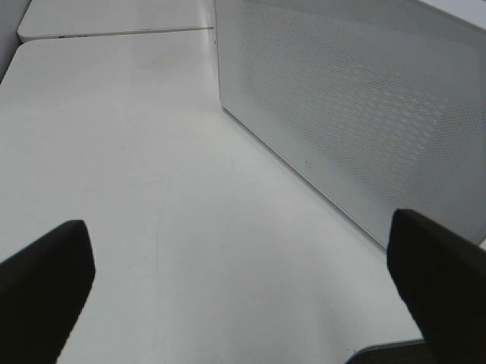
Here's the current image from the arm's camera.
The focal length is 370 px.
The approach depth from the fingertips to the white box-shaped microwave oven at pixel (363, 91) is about 210 mm.
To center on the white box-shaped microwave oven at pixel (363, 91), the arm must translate right.
